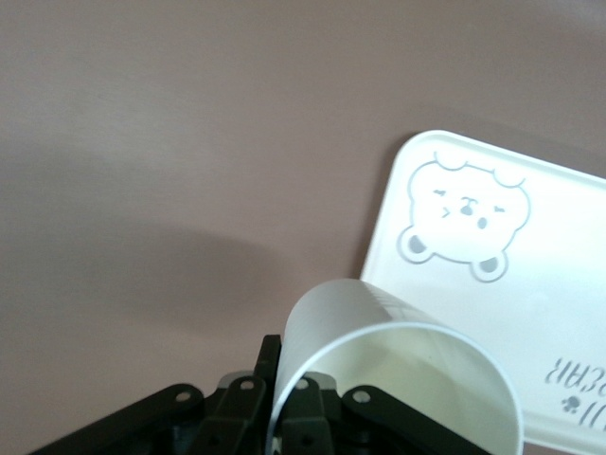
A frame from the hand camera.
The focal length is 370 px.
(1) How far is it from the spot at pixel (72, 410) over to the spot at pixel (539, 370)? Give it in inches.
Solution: 15.2 inches
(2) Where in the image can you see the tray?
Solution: (568, 285)
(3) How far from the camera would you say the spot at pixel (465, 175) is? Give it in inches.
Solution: 11.4 inches
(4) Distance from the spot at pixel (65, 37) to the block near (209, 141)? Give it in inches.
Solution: Not in this picture
